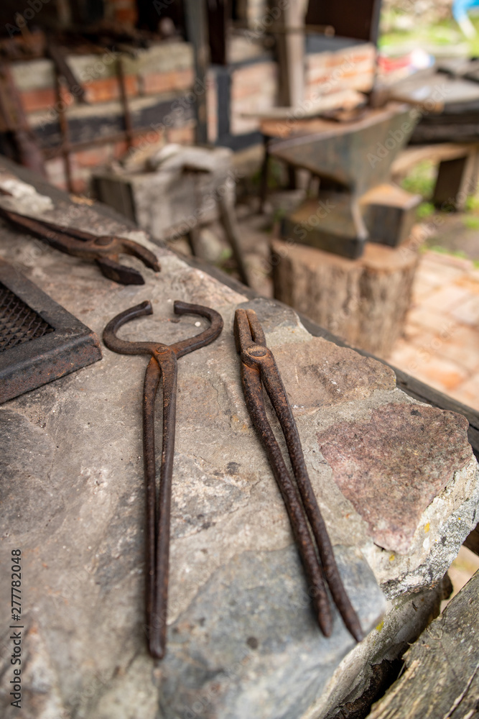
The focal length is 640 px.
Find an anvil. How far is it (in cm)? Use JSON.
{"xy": [349, 180], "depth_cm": 163.1}
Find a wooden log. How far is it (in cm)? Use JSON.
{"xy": [349, 290], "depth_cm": 166.1}
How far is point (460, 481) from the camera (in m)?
0.832
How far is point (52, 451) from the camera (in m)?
0.853
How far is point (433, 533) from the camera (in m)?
0.816
